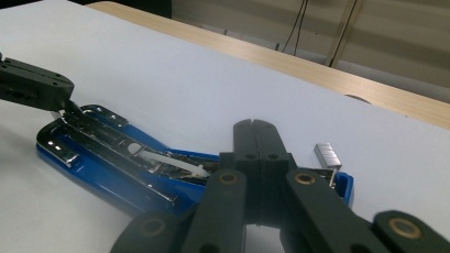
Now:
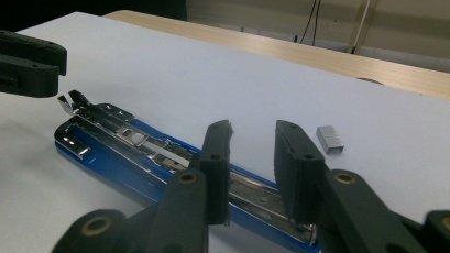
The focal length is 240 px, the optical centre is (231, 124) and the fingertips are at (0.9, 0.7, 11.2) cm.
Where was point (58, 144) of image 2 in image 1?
[41, 148]
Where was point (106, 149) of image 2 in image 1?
[98, 158]
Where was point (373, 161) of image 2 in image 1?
[368, 180]
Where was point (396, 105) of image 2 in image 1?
[385, 125]
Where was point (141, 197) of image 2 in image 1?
[135, 210]
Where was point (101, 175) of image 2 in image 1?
[91, 185]
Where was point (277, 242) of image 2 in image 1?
out of view
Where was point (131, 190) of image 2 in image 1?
[125, 203]
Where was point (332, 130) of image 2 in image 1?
[330, 148]
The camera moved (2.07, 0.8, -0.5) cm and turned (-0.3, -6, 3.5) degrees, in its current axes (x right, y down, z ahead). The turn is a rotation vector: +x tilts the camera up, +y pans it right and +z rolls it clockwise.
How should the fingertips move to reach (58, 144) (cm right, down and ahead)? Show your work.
Match in image 1: (41, 148)
Lens distortion: small
Without the rotation = (41, 148) rotated by (0.3, 6, -3.5) degrees = (81, 155)
Disparity in x = 81 - 58 = 23 px
Pixels from centre = 81 - 231 = -150 px
Depth = (focal length * move right - pixels from centre * move ahead) / disparity = (240 * 2.07 - (-150) * (-0.5)) / 23 = (496.8 - 75) / 23 = 421.8 / 23 = 18.3 cm
Right of the camera = (x - centre x) * depth / focal length = (58 - 231) * 18.3 / 240 = -13.2 cm
Down from the camera = (y - centre y) * depth / focal length = (144 - 124) * 18.3 / 240 = 1.5 cm
Offset = (right, down, depth) - fingertips = (-13.2, 1.5, 18.3) - (0.9, 0.7, 11.2) = (-14.1, 0.8, 7.1) cm
Is that point where the fingertips would close? no
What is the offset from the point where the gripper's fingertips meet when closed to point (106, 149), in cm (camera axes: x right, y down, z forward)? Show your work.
Match in image 1: (98, 158)
Lens distortion: small
Without the rotation = (98, 158) rotated by (0.3, 6, -3.5) degrees = (131, 162)
Disparity in x = 131 - 106 = 25 px
Pixels from centre = 131 - 231 = -100 px
Depth = (focal length * move right - pixels from centre * move ahead) / disparity = (240 * 2.07 - (-100) * (-0.5)) / 25 = (496.8 - 50) / 25 = 446.8 / 25 = 17.9 cm
Right of the camera = (x - centre x) * depth / focal length = (106 - 231) * 17.9 / 240 = -9.3 cm
Down from the camera = (y - centre y) * depth / focal length = (149 - 124) * 17.9 / 240 = 1.9 cm
Offset = (right, down, depth) - fingertips = (-9.3, 1.9, 17.9) - (0.9, 0.7, 11.2) = (-10.2, 1.2, 6.7) cm
Is that point where the fingertips would close? no
